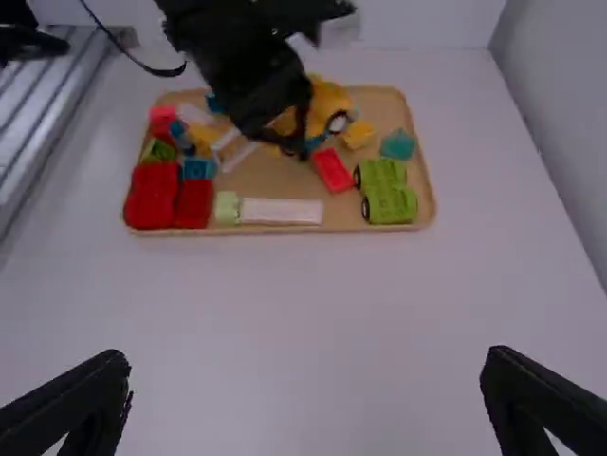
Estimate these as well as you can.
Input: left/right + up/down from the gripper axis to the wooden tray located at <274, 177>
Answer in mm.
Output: 42 millimetres to the left, 74 millimetres down
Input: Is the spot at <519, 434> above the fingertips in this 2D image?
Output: no
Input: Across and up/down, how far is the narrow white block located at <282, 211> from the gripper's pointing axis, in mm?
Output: 29 millimetres to the left, 97 millimetres down
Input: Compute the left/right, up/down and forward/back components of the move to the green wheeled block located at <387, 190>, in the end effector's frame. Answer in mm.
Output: 96 millimetres to the right, 76 millimetres down, 352 millimetres forward
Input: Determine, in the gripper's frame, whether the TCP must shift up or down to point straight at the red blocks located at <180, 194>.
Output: down
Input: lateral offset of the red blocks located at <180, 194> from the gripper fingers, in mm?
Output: 150 millimetres to the left
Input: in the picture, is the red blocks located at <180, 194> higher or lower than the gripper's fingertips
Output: higher
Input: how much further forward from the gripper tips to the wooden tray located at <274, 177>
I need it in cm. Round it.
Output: 40 centimetres
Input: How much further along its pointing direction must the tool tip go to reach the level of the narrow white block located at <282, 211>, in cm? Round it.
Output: 34 centimetres
